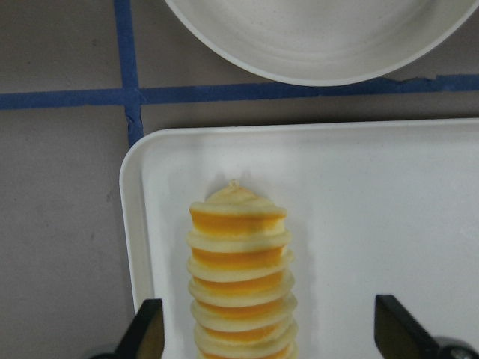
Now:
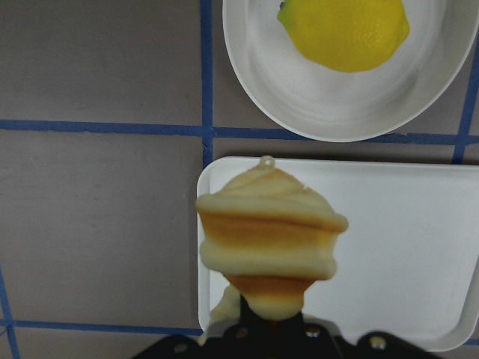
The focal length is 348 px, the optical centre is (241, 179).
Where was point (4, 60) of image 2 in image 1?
out of view
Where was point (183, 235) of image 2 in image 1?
[113, 264]
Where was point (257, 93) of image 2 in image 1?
[193, 16]
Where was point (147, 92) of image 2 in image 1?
[36, 42]
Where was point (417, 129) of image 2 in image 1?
[451, 68]
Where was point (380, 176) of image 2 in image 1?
[402, 147]
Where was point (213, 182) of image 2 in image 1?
[148, 171]
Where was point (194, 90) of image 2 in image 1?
[106, 32]
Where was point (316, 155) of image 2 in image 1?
[300, 121]
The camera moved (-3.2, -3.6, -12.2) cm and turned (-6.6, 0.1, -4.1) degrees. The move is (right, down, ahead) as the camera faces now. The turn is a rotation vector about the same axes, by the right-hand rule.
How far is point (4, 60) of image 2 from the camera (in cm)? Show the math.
Match in image 1: out of view, so can't triangulate
Depth ≈ 31.4 cm
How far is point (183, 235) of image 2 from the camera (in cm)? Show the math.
Match in image 1: (113, 264)
Lens distortion: small
Corrected for the turn = (113, 264) rotated by (6.6, -0.1, 4.1) degrees = (111, 213)
Disparity in x = 111 - 183 = -72 px
Pixels from centre = 111 - 241 = -130 px
Depth = (focal length · move right - pixels from centre · move ahead) / disparity = (348 · (-3.2) - (-130) · (-12.2)) / (-72) = (-1113.6 - 1586) / (-72) = -2699.6 / (-72) = 37.5 cm
